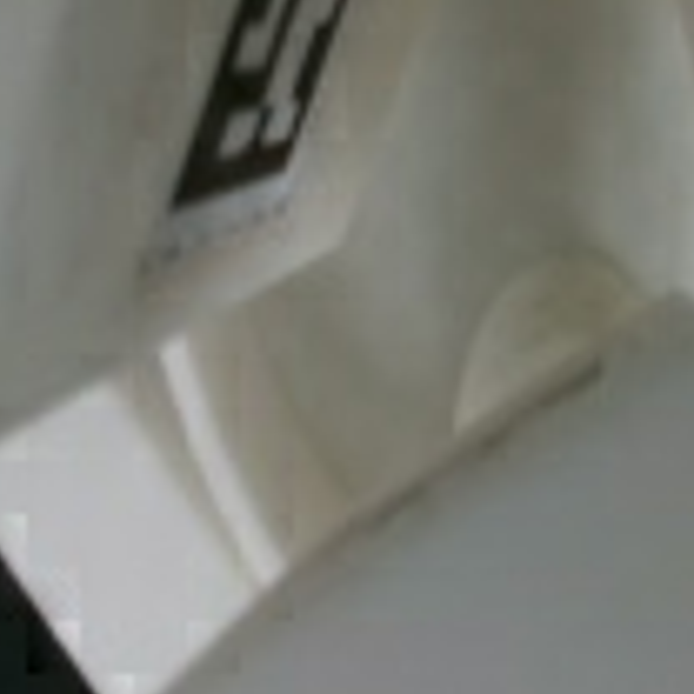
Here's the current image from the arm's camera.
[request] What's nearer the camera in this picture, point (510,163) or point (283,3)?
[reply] point (283,3)
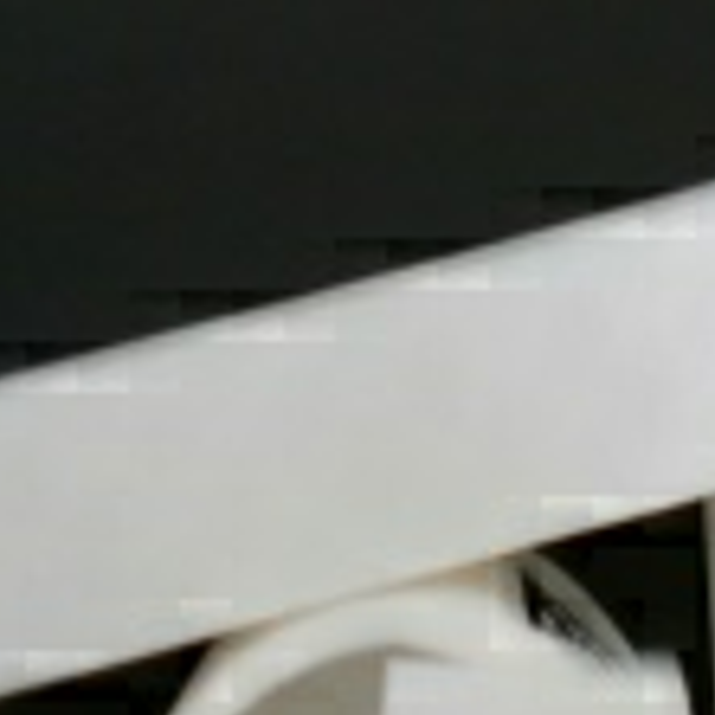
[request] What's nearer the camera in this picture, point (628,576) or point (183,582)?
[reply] point (183,582)
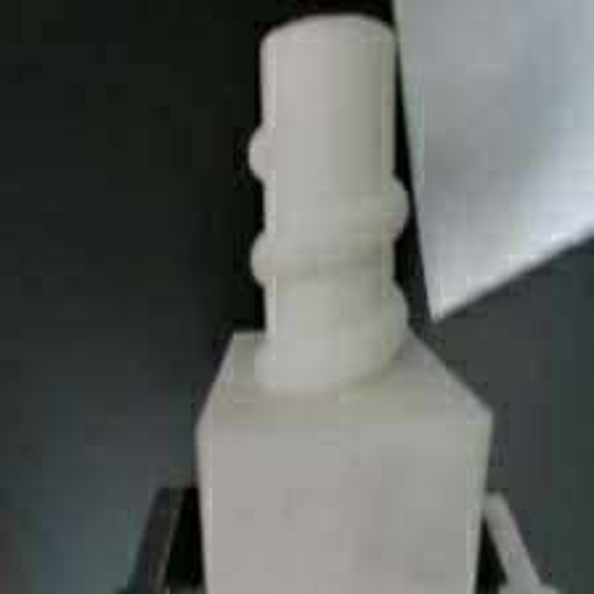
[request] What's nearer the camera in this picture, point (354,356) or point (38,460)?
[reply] point (354,356)
